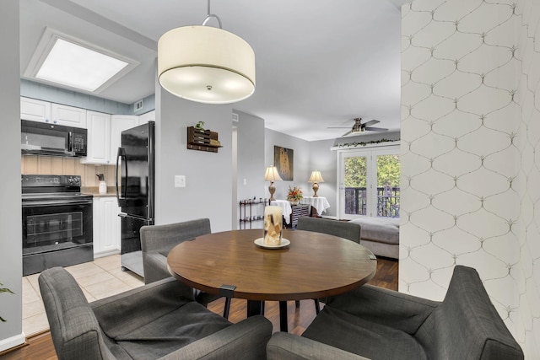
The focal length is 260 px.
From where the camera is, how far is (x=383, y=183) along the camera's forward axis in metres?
6.44

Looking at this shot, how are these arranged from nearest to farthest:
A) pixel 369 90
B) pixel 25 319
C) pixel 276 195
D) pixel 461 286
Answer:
pixel 461 286
pixel 25 319
pixel 369 90
pixel 276 195

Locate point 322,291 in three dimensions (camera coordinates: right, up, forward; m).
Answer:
(0.17, -0.36, 0.84)

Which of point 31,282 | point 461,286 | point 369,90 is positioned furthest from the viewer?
point 369,90

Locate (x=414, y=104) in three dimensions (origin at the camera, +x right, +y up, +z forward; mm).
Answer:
(978, 507, 1731)

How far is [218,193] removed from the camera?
3.03m

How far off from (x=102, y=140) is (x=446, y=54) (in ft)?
13.4

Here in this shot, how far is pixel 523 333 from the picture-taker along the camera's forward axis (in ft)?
4.19

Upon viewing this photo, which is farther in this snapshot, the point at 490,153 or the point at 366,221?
the point at 366,221

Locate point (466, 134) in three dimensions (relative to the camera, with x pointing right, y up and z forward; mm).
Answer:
(1196, 278, 1562)

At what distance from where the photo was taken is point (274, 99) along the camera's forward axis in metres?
3.94

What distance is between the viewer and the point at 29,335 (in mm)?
1774

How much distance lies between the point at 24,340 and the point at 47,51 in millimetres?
2392

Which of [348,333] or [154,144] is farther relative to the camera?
[154,144]

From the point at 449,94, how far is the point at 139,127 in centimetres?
273

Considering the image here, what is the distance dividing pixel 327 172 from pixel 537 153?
6.25m

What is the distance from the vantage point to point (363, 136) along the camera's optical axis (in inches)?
265

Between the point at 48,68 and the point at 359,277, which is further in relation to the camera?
the point at 48,68

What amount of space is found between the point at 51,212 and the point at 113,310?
2.74 m

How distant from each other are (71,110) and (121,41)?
1.81 metres

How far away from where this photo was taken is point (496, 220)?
4.87 ft

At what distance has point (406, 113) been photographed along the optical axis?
177 cm

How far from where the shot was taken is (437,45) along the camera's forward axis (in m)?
1.65
